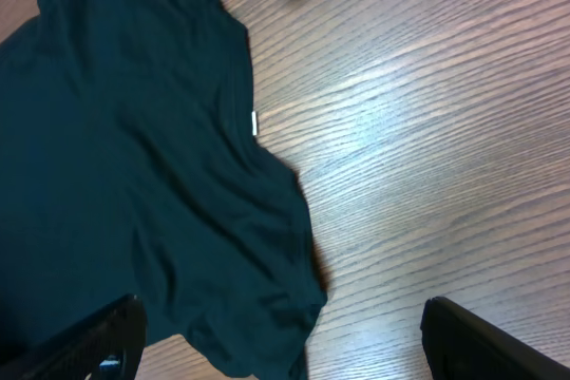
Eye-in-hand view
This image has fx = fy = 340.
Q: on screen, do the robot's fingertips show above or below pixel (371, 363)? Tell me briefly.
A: The robot's fingertips appear above pixel (371, 363) in the frame.
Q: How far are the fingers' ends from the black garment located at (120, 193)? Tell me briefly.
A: Close to 0.398 m.
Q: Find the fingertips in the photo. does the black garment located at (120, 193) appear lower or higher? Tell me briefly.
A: The black garment located at (120, 193) is higher in the photo.
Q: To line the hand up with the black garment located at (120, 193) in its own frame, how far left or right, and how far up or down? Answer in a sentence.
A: It's 0.209 m to the left and 0.115 m down in the gripper's frame.
